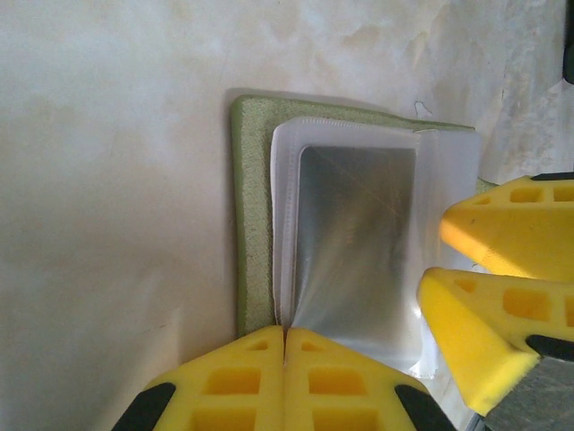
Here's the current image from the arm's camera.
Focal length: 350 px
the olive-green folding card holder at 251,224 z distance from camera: 8.6 centimeters
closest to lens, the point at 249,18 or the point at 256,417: the point at 256,417
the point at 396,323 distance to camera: 13.4 centimeters
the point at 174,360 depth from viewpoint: 7.8 centimeters
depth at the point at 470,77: 17.9 centimeters
